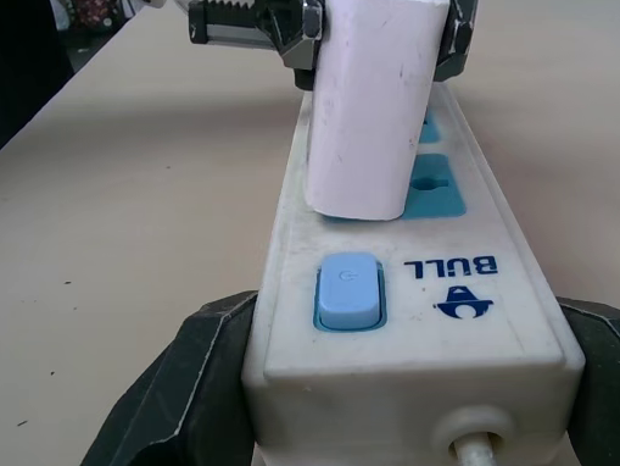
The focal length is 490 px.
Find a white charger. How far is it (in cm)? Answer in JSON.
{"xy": [373, 98], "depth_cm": 9.2}
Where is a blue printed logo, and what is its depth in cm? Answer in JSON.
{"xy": [458, 284], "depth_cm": 9.1}
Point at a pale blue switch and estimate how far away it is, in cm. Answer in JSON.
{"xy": [348, 289], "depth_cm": 8.7}
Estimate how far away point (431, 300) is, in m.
0.088
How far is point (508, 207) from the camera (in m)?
0.112
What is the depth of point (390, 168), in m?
0.101
